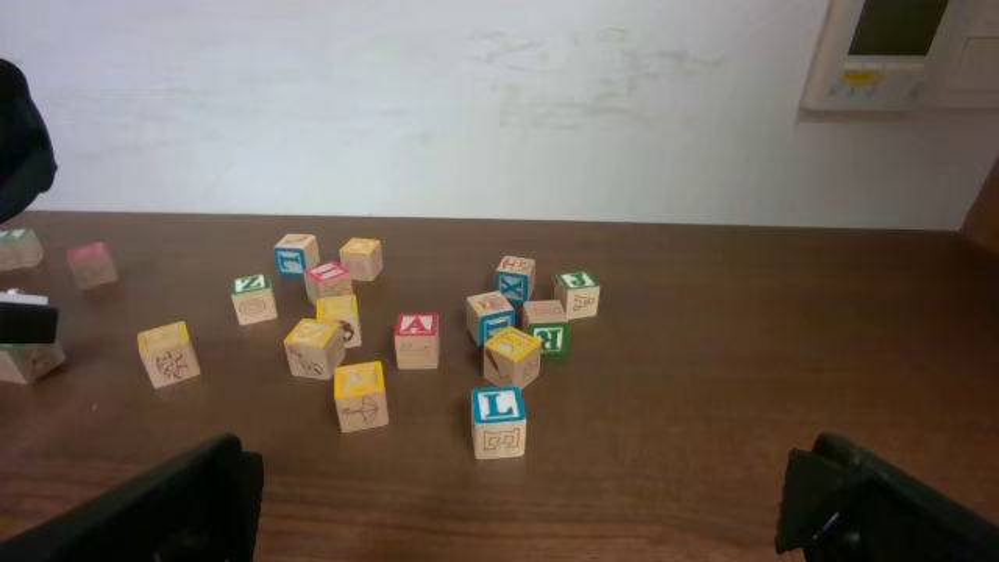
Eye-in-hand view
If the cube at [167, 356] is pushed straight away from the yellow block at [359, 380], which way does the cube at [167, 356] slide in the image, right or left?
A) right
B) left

B

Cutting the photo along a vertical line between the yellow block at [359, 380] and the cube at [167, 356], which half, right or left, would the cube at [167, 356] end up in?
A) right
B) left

B

